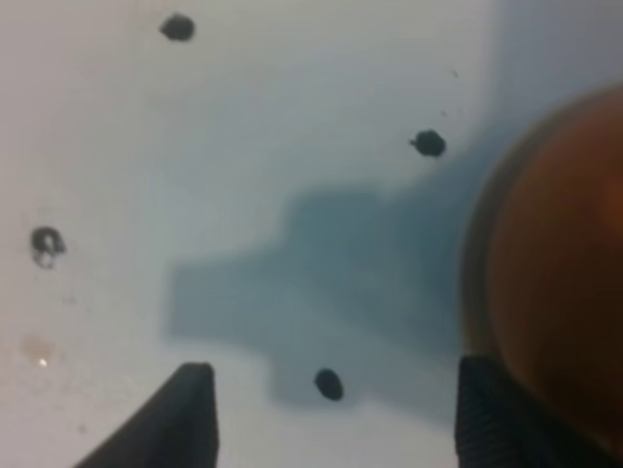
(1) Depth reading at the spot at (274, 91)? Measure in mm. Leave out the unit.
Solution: 165
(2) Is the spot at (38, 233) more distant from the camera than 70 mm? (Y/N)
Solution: Y
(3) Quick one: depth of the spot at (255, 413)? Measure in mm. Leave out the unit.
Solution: 165
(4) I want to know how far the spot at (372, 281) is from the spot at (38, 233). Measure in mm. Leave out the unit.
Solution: 93
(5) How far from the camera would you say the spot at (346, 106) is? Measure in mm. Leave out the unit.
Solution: 165
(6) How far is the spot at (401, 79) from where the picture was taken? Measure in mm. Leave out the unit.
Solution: 165
